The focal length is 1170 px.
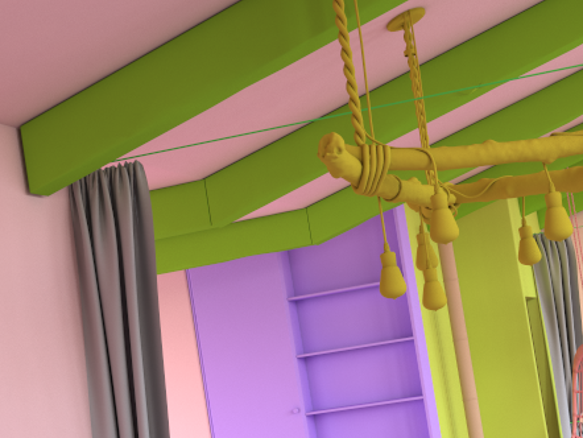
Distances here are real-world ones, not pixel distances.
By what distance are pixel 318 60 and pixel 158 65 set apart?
3.88 ft

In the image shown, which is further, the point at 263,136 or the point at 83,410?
the point at 263,136

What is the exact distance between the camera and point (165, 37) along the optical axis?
180 inches

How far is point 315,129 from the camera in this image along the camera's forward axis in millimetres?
6528

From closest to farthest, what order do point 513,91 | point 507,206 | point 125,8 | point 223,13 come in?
1. point 125,8
2. point 223,13
3. point 513,91
4. point 507,206

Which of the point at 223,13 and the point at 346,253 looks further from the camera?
the point at 346,253

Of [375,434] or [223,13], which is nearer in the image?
[223,13]

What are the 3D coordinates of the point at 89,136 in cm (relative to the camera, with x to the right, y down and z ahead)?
(-80, -32, 469)

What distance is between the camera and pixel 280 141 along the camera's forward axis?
659 centimetres

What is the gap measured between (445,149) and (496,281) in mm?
7199

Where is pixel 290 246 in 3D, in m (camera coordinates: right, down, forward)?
(0.00, 0.20, 8.65)

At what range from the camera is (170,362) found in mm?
9733

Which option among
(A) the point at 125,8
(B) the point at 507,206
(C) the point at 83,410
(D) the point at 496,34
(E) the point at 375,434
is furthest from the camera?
(B) the point at 507,206

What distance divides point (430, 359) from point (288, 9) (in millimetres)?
5487

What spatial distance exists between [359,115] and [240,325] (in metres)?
5.54

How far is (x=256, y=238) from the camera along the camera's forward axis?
874 centimetres

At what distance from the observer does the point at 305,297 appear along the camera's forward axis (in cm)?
945

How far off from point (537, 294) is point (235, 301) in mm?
4247

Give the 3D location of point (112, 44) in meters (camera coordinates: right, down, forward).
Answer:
(-0.67, -0.65, 4.42)

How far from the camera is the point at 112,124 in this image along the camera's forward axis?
4.66 m

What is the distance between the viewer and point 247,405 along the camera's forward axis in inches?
373

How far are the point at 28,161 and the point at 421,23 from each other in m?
2.06

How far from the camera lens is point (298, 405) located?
9348 millimetres
